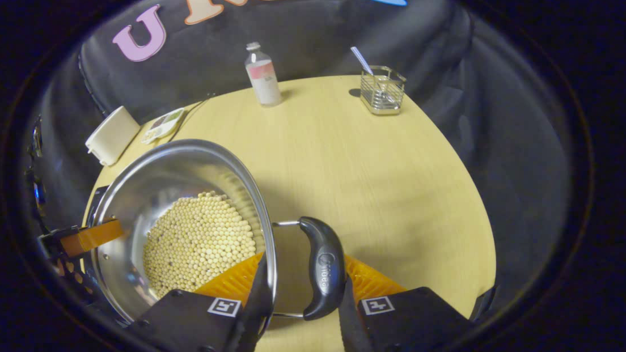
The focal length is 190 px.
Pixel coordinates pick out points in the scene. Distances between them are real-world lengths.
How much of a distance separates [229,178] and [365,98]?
354mm

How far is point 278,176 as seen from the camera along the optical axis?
11.37 inches

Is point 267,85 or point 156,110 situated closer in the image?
point 267,85

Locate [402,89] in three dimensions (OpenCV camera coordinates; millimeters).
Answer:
(191, -204, 310)

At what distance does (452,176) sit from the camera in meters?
0.255

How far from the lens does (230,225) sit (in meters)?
0.180

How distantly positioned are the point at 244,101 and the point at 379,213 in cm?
47.7

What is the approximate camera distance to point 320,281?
0.090m

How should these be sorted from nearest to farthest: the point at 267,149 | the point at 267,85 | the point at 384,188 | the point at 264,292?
the point at 264,292
the point at 384,188
the point at 267,149
the point at 267,85

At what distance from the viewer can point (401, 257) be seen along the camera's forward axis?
0.194 m

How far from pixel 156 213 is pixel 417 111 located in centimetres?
56.1

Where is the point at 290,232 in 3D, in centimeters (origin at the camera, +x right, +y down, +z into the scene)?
(-2.9, 8.4, 23.1)

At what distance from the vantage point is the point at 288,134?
0.348m

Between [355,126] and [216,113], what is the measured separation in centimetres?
37.9

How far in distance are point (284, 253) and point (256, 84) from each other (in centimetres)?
39.8

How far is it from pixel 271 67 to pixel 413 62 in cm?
46.3

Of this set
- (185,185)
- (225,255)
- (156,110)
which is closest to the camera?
(225,255)

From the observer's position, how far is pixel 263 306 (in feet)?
0.247

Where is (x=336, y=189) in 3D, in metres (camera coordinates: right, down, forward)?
(0.034, 0.022, 0.265)

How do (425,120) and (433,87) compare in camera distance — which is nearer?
(425,120)

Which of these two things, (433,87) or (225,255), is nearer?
(225,255)

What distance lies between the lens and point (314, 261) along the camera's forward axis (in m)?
0.099

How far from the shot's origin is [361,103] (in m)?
0.398
